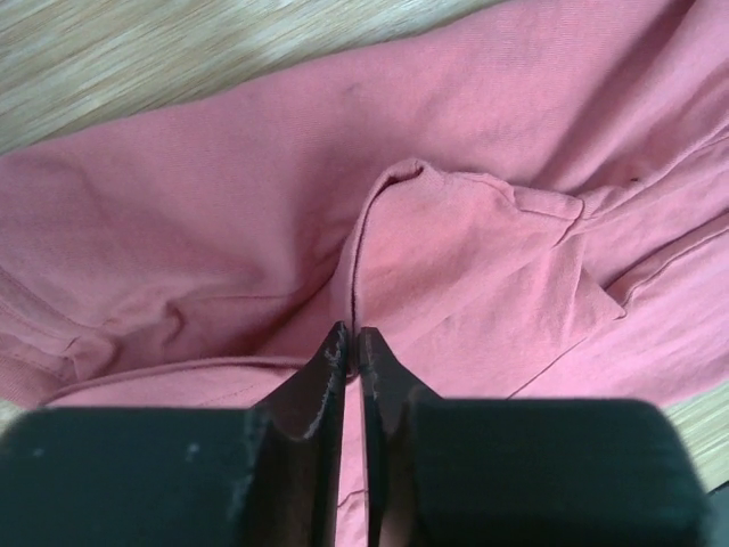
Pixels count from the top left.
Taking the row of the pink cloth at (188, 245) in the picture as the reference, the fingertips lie below it.
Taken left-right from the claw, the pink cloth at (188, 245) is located 0.06 metres left.
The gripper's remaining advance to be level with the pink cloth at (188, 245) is 0.02 metres.
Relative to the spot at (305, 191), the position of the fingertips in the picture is lower.
